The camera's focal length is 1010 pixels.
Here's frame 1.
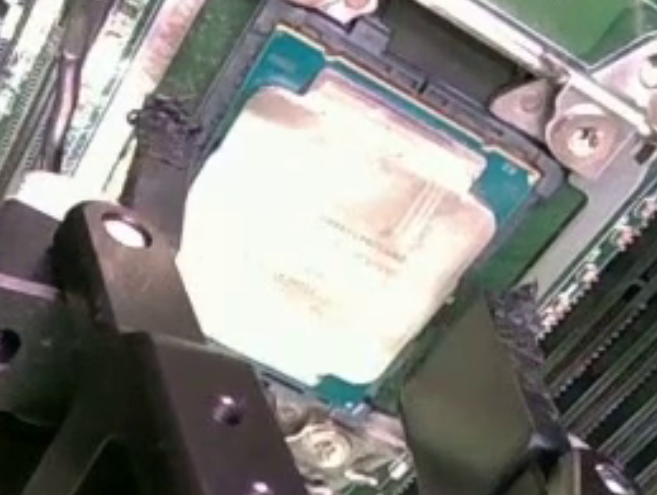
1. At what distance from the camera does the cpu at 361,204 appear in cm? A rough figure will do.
~15 cm
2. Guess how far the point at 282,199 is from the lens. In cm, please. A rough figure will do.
~15 cm
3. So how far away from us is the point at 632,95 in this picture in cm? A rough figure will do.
~15 cm
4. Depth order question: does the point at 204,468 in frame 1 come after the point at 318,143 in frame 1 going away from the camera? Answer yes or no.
No
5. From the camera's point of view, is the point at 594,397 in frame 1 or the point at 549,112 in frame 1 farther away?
The point at 594,397 in frame 1
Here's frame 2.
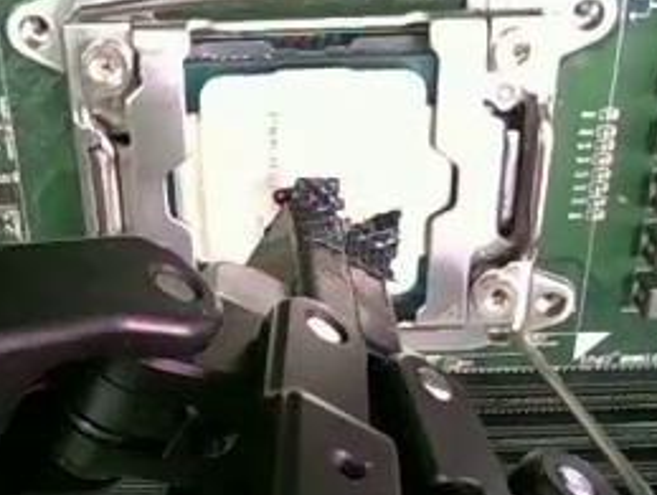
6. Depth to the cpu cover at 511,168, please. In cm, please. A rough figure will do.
~18 cm
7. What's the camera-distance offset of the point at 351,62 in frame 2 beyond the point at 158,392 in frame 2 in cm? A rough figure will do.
~7 cm
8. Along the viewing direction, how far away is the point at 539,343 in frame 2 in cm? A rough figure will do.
~21 cm
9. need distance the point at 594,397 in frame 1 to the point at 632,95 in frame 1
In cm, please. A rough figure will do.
~5 cm
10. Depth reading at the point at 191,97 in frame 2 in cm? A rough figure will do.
~17 cm
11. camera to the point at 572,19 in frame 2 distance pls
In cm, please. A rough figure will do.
~18 cm
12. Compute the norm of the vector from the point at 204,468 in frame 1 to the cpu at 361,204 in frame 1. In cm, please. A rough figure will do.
~8 cm
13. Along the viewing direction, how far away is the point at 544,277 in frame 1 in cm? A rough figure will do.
~17 cm
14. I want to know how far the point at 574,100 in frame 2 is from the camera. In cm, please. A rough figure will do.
~18 cm
